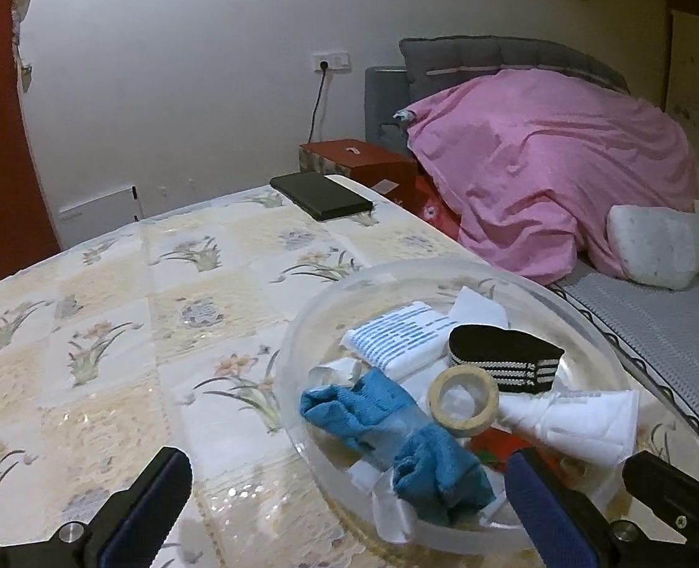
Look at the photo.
Input: The surface at (300, 118) from the surface at (583, 254), distance? Round it.
Output: 131 centimeters.
Input: Could you estimate how far the surface at (360, 533) is from the camera? Round it.
Output: 16 centimeters.
Input: Camera distance of the surface at (582, 229)? Round it.
Output: 93 centimeters.
Input: What distance separates the surface at (300, 118) from the camera? Round it.
Output: 166 centimeters.
